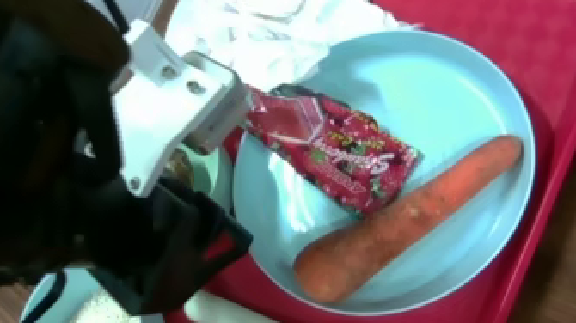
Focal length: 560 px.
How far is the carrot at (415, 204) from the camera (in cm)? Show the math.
Real span: about 14.1 cm
Opposite edges: (305, 288), (508, 135)
Span in the image = sqrt((508 - 305)^2 + (288 - 135)^2) = 254 px
Distance from the camera = focal length * real span / span in the image = 560 * 14.1 / 254 = 31.1 cm
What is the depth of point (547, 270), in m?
0.296
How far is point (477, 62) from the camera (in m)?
0.330
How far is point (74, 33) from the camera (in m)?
0.183
